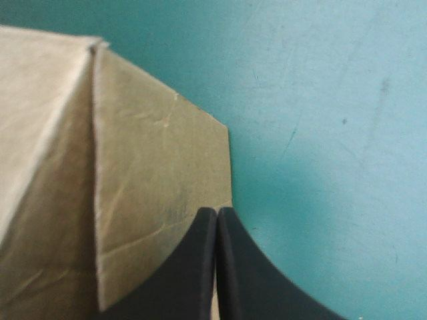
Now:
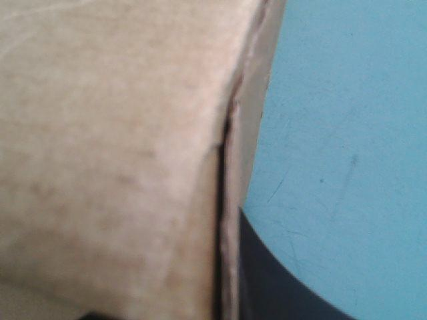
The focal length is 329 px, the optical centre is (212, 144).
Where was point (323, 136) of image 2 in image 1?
[342, 61]
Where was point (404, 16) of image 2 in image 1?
out of view
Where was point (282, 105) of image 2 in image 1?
[283, 27]
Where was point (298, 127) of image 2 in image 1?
[308, 55]
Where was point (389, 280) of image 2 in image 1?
out of view
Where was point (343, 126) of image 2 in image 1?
[369, 41]
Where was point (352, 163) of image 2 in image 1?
[384, 90]
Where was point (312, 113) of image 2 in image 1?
[324, 31]
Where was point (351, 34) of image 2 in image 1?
out of view
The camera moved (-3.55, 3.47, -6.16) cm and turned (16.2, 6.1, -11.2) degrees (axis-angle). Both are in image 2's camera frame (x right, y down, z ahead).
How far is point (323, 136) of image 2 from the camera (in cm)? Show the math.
Match in image 1: (342, 61)
Lens distortion: small
With the camera's turn undone = (342, 61) rotated by (-16.2, -6.1, 11.2) degrees = (305, 178)
Parallax in y = 178 − 136 = 42 px
Pixels from centre = 178 − 144 = 34 px
Depth = (focal length × move down − pixels from centre × move ahead) ÷ parallax = (329 × 3.47 − 34 × (-6.16)) ÷ 42 = (1141.63 − (-209.44)) ÷ 42 = 1351.07 ÷ 42 = 32.2 cm
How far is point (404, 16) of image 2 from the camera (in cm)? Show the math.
Match in image 1: out of view, so can't triangulate
Estimated depth ≈ 35.7 cm
